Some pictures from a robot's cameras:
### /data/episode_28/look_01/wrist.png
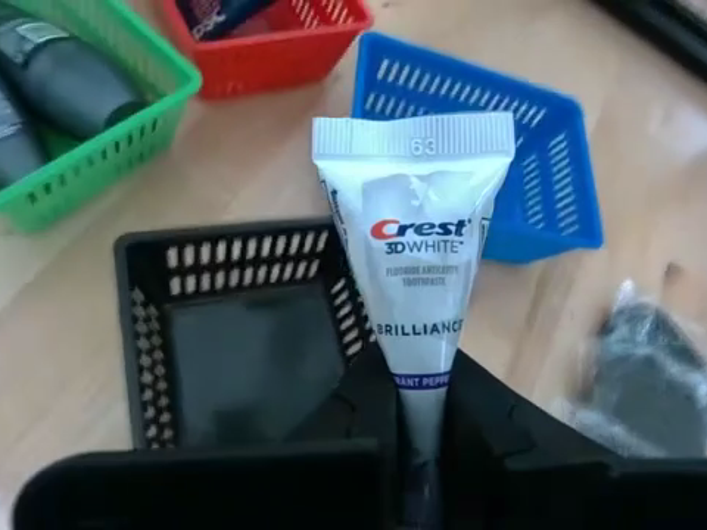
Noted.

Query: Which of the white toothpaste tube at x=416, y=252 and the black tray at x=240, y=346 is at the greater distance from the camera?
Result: The black tray
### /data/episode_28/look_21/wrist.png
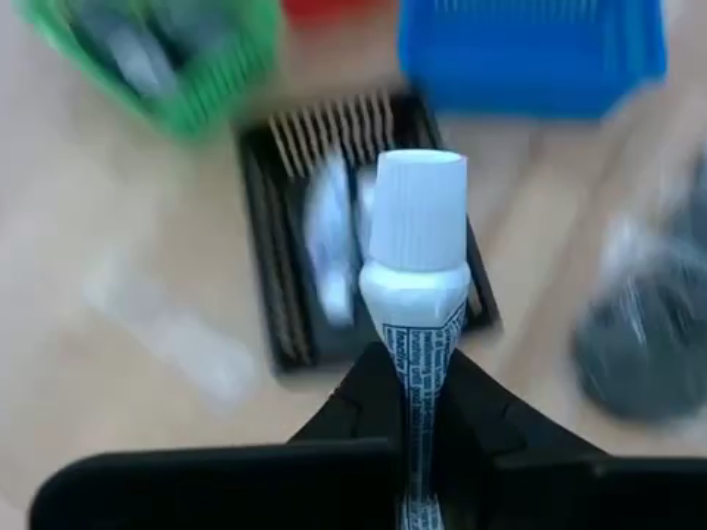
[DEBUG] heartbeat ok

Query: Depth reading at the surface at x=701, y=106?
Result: 0.316 m
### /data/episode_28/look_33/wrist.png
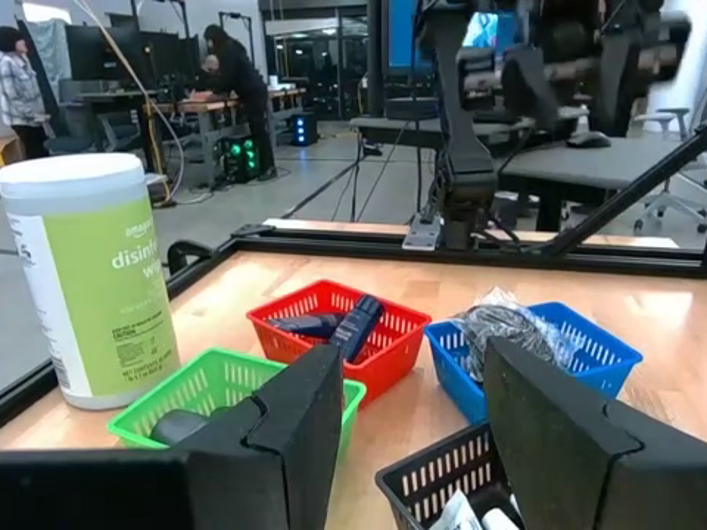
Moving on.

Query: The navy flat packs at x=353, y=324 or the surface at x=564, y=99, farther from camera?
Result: The navy flat packs at x=353, y=324
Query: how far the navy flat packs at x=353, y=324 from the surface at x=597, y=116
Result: 0.284 m
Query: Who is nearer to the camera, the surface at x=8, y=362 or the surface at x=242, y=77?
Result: The surface at x=8, y=362
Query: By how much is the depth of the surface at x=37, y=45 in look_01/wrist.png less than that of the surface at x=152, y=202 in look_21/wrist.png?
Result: 0.086 m
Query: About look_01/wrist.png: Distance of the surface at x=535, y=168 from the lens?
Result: 0.348 m
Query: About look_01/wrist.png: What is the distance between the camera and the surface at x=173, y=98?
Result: 0.235 m
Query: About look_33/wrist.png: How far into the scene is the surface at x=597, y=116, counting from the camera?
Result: 0.385 m
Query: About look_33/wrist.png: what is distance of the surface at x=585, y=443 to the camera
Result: 0.063 m
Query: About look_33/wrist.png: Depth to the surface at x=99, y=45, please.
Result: 3.725 m
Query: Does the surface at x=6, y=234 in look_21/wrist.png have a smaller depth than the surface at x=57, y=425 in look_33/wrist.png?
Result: Yes
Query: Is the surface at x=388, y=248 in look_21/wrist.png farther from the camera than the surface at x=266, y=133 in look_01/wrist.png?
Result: No
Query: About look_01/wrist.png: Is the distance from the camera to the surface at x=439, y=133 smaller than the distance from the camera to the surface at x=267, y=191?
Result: Yes
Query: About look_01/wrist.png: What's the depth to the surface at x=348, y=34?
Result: 0.296 m
